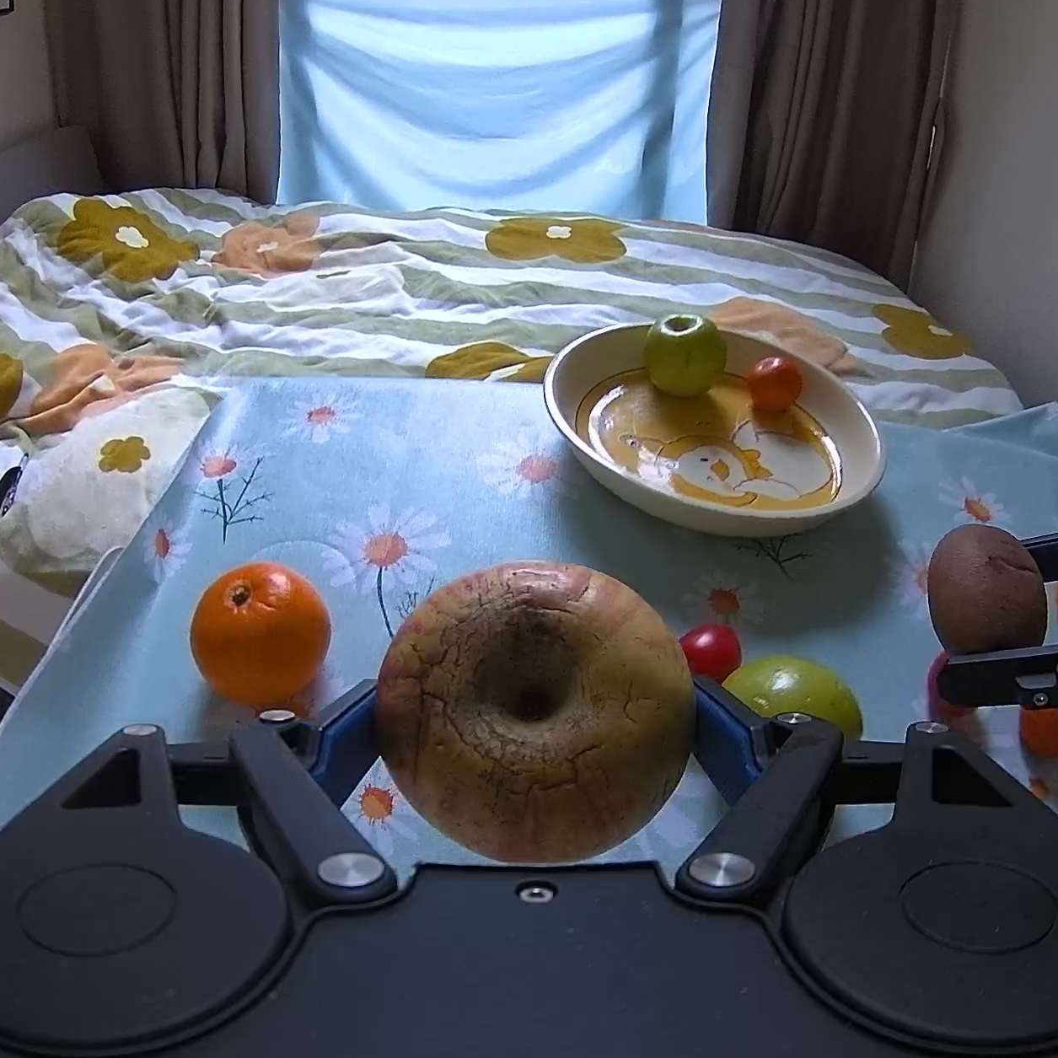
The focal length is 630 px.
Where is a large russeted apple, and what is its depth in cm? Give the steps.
Position in the image: (534, 694)
Opposite edges: (376, 712), (694, 712)
Span in the image = 694 − 376 = 318 px
Real span ≈ 6.3 cm
Distance = focal length × real span / span in the image = 630 × 6.3 / 318 = 12.5 cm
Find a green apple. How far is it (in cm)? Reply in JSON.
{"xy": [684, 348], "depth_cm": 35.9}
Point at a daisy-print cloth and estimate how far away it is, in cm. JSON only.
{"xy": [431, 481], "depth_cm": 33.4}
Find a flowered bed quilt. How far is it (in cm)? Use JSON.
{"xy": [99, 325], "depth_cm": 82.8}
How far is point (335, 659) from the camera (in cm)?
25.2
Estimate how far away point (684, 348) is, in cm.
35.9
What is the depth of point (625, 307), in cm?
91.1
